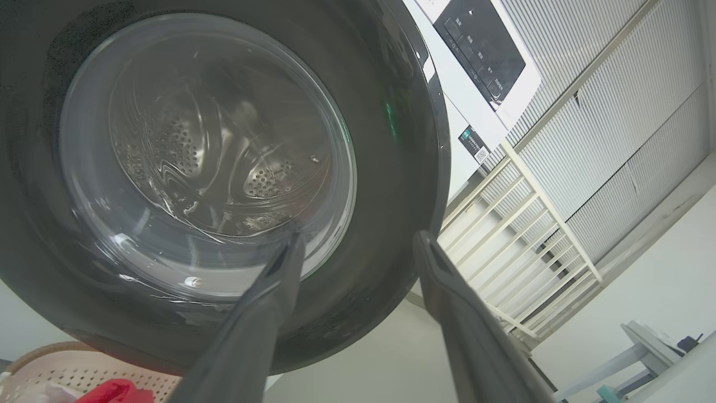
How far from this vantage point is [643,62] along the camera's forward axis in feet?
5.145

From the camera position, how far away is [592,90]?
1.577 meters

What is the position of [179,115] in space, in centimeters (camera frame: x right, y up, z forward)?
(-21.8, 12.3, 32.2)

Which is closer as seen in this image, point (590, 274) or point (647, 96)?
point (647, 96)

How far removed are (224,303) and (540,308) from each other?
2707mm

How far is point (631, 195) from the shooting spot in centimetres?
214.0

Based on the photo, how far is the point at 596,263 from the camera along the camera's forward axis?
246.3cm

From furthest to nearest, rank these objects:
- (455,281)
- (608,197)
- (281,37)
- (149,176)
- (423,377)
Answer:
(608,197) > (423,377) > (149,176) > (281,37) > (455,281)

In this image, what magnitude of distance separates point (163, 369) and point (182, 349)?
0.030 metres

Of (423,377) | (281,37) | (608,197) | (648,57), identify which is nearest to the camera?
(281,37)

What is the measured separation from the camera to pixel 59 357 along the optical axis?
1.134ft

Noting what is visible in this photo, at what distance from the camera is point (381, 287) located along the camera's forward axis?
1.142ft

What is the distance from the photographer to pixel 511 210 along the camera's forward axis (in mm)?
1755

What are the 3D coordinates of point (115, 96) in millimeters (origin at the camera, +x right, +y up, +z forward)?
(-268, 132, 285)

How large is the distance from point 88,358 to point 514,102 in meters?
0.722

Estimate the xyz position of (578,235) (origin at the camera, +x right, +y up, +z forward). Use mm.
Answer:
(1795, -156, 2198)

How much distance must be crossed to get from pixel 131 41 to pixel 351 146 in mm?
247

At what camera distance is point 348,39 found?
0.846ft

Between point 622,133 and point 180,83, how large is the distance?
2.544m

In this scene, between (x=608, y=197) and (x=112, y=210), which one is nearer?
(x=112, y=210)

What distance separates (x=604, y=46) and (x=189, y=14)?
2.123 meters

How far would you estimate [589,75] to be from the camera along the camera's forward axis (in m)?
1.525

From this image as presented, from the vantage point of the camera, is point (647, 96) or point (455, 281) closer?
point (455, 281)
